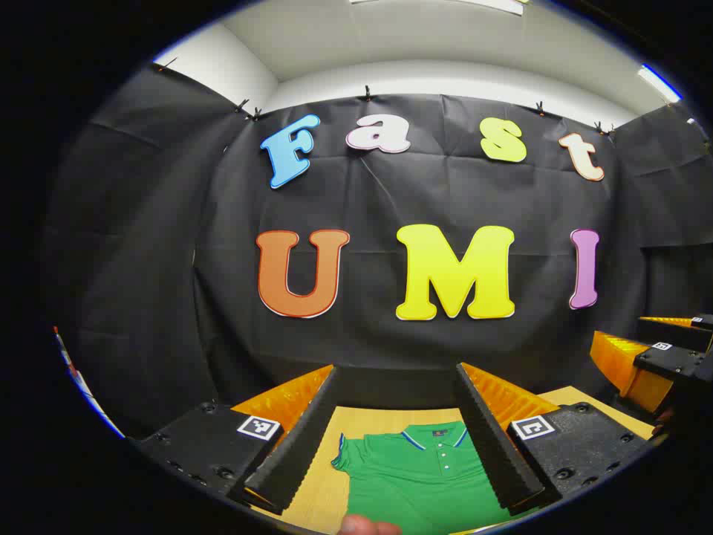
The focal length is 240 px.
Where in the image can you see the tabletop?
(317, 494)

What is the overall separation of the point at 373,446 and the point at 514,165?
3.295 ft

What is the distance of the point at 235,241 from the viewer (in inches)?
28.21

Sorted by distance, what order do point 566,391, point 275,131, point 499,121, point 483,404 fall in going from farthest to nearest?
point 275,131 → point 499,121 → point 566,391 → point 483,404

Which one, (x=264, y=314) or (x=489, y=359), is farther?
(x=264, y=314)

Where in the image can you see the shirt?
[417, 475]

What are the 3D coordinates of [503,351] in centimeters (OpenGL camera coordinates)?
(39.4, -26.6, -52.5)

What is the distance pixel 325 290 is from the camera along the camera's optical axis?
2.161 ft

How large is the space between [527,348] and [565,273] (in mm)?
272

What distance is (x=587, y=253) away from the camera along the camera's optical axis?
18.16 inches

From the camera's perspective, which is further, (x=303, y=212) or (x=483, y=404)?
(x=303, y=212)

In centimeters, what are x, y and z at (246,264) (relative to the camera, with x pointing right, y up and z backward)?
(-35.9, 1.1, -71.2)

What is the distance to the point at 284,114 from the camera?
0.824 m

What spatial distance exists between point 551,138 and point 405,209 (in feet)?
2.271

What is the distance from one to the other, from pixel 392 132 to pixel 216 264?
77.2cm

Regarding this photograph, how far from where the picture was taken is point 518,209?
1.845ft

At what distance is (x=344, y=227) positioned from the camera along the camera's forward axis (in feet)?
2.245

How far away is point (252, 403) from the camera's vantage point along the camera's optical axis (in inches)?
3.68

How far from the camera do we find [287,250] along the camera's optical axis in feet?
2.317
